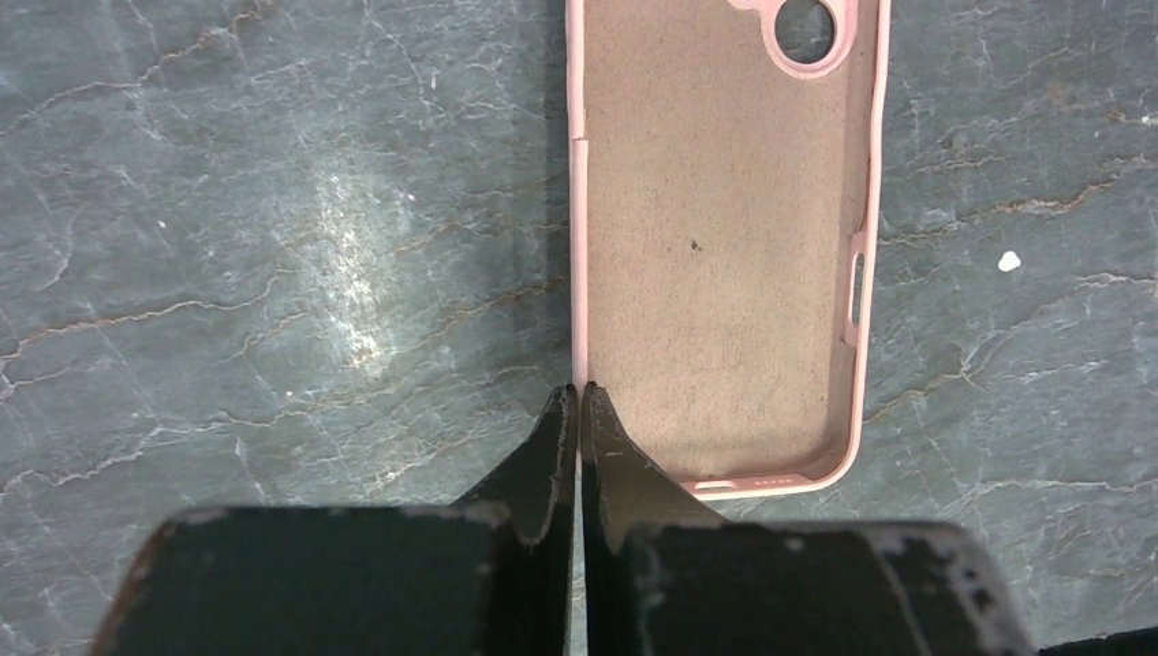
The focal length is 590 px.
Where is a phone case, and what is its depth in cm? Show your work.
Pixel: (725, 135)
Edges: (572, 249), (874, 249)
Apparent size = 874 - 572 = 302 px
Real size: about 8.5 cm
Distance from the camera = focal length * real size / apparent size = 590 * 8.5 / 302 = 16.6 cm
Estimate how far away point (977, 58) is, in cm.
15.8
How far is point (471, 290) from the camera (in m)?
0.154
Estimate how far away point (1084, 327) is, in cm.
18.6
